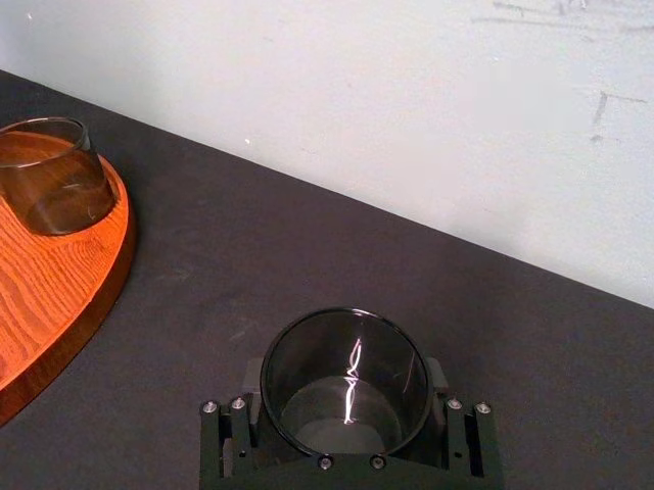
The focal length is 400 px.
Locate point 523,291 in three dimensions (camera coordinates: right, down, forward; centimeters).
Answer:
(13.1, 2.7, 27.0)

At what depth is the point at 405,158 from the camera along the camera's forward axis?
11.97 inches

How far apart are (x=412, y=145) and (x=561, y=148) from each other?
0.10m

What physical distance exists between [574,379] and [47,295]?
318mm

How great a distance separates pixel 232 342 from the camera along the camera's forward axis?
233 millimetres

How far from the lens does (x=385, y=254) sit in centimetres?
29.2

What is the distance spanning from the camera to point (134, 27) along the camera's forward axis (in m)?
0.37

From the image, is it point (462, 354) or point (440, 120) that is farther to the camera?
point (440, 120)

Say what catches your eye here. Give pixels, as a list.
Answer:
- glass [345, 379]

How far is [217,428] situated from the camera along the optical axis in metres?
0.15

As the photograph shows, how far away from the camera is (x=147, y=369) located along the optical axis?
0.720ft

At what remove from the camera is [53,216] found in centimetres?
27.9

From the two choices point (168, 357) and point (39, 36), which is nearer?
point (168, 357)

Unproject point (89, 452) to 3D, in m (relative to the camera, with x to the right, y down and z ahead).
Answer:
(-0.113, 0.095, 0.187)

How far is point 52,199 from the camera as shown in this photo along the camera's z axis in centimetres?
27.1

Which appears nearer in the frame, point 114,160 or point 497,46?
point 497,46

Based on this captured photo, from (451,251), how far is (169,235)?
0.21 meters

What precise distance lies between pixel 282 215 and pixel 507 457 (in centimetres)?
21.9
